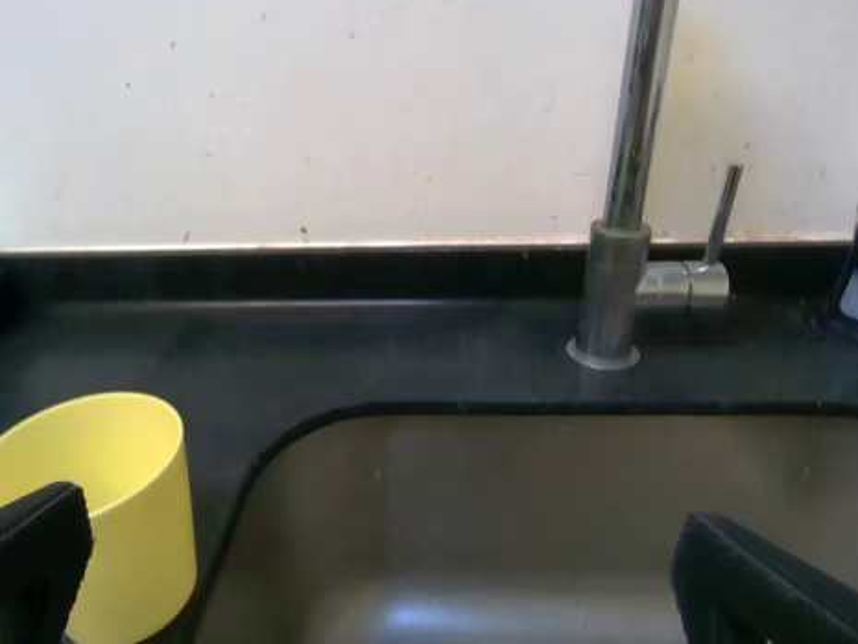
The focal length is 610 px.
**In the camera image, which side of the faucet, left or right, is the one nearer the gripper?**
left

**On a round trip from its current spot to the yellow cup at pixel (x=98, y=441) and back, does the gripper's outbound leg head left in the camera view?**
yes

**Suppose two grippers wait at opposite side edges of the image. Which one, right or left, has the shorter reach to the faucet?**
right

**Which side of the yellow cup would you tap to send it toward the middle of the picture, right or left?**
left

